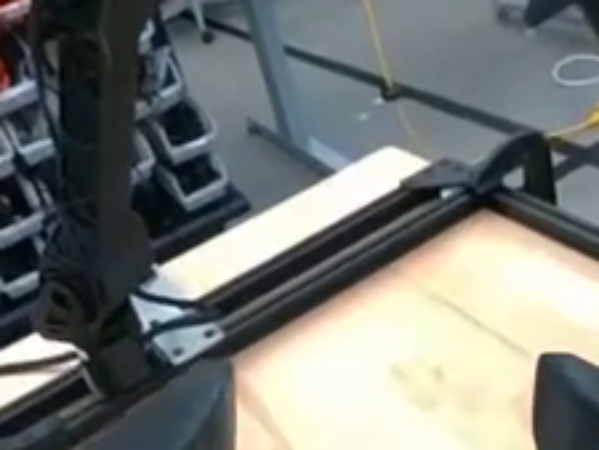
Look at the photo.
- the surface at (x=30, y=267) depth estimate (centimetres): 230.3
- deeper object, the surface at (x=70, y=51) vs the surface at (x=440, y=147): surface at (x=440, y=147)
- more distant: the surface at (x=105, y=6) or the surface at (x=147, y=166): surface at (x=147, y=166)
- straight-line distance the surface at (x=75, y=89) to the surface at (x=440, y=147) (centimetres): 228.9
- range to the surface at (x=75, y=89) (centimetres): 51.5
